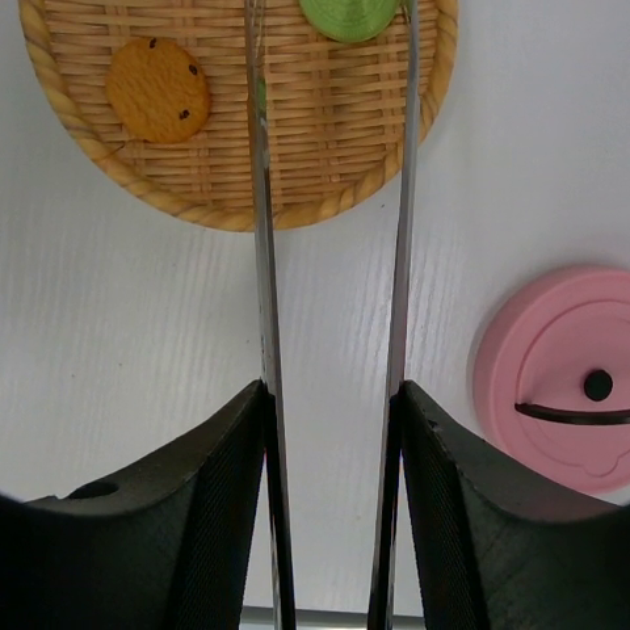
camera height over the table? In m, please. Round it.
0.25 m.

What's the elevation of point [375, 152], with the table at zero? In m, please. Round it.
0.02 m.

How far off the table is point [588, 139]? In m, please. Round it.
0.00 m.

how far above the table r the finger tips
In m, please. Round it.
0.11 m.

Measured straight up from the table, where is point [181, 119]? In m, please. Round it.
0.02 m.

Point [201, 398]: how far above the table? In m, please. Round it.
0.00 m.

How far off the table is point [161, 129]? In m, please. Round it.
0.02 m.

